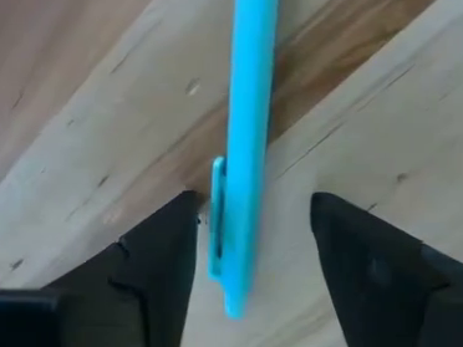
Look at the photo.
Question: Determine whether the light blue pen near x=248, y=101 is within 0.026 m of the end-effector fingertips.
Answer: Nope

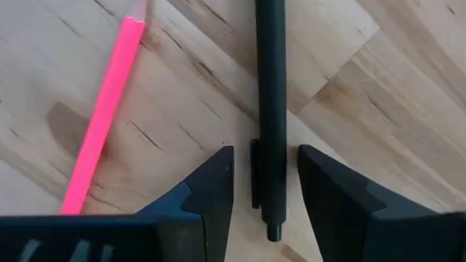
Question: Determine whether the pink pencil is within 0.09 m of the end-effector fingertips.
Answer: Yep

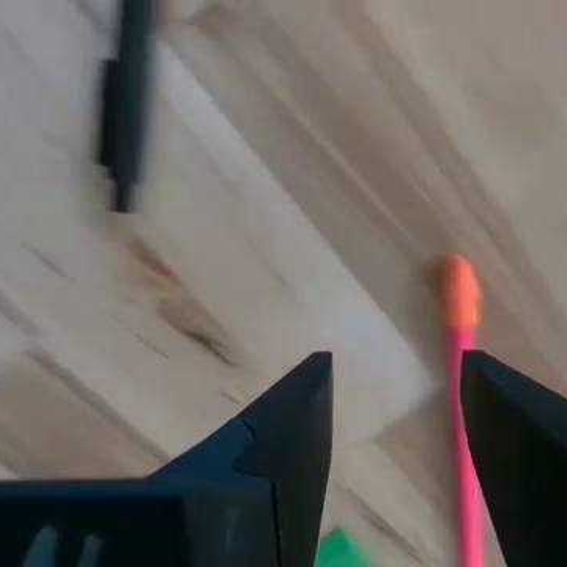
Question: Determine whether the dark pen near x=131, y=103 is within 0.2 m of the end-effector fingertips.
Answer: Yep

